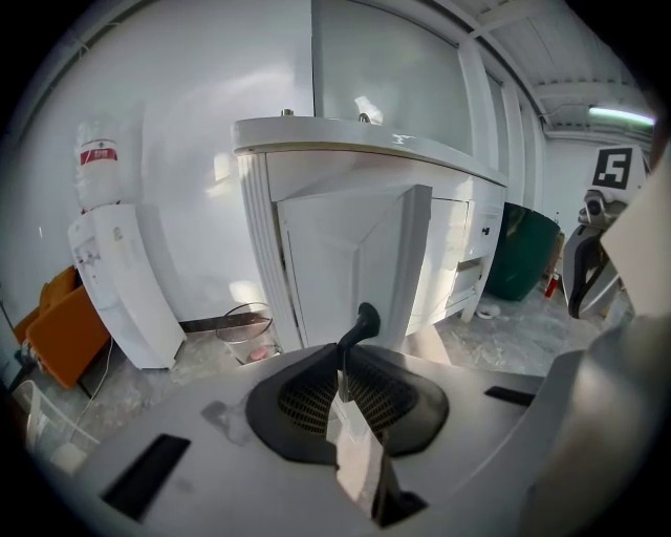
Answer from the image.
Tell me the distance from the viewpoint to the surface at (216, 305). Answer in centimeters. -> Maybe 77.8 centimeters.
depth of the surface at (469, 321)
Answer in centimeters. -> 76.0 centimeters.
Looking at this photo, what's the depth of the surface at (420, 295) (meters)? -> I'd estimate 0.513 meters.
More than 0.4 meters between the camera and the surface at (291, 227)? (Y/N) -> N.
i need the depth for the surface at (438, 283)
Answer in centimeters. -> 52.3 centimeters, roughly.
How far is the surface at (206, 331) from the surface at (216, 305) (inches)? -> About 9.5 inches.
